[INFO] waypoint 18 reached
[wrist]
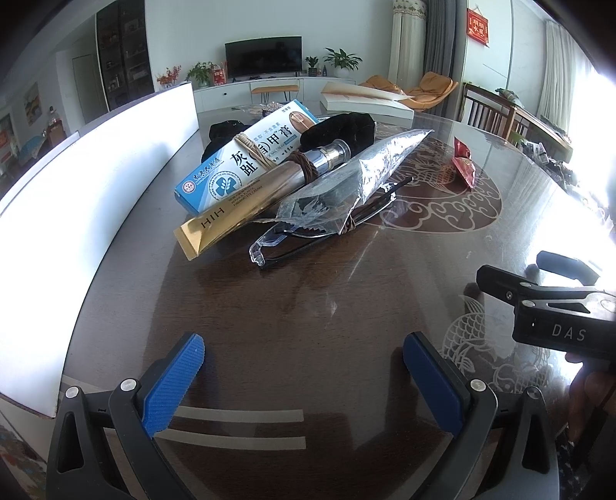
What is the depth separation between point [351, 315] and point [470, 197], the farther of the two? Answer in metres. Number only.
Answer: 0.088
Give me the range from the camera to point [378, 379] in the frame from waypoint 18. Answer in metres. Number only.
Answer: 0.104
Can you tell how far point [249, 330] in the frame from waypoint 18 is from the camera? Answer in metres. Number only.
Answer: 0.123
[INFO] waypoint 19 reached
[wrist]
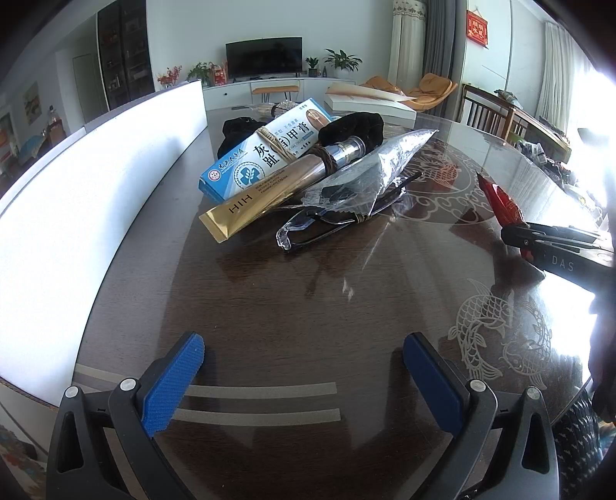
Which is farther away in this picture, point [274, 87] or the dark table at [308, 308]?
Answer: point [274, 87]
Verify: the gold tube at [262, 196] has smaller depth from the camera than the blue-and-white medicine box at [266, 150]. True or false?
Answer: True
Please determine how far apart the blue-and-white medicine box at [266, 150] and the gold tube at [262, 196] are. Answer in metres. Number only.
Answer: 0.054
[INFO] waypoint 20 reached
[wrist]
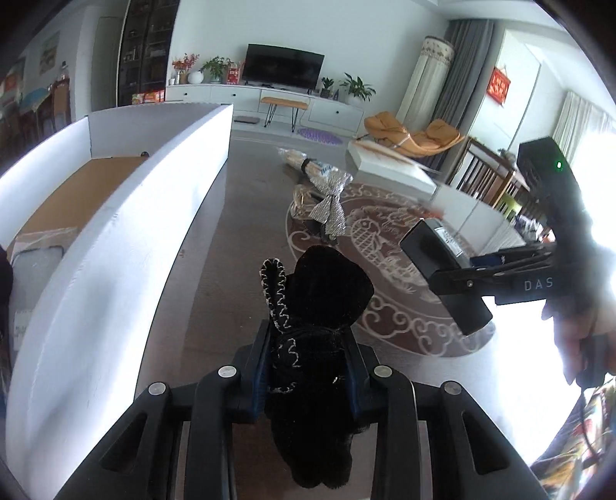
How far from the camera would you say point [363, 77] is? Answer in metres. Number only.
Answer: 2.067
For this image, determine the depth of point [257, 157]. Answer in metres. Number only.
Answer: 0.407
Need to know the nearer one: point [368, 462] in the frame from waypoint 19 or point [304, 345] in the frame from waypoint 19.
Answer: point [368, 462] in the frame from waypoint 19
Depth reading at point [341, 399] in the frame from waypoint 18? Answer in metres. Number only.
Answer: 0.098
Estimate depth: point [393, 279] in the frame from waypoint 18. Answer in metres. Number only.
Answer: 0.143
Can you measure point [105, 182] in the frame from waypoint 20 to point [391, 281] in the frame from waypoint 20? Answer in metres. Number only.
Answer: 0.450
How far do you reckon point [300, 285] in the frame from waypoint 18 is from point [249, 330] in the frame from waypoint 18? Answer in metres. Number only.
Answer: 0.041
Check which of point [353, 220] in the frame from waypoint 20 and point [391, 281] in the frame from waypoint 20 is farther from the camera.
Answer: point [353, 220] in the frame from waypoint 20
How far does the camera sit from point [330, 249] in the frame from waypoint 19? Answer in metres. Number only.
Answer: 0.161
